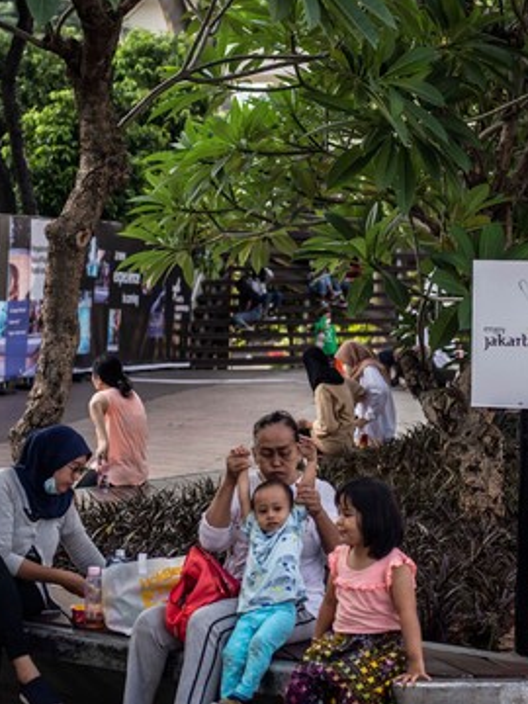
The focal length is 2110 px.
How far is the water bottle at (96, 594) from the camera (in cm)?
925.0
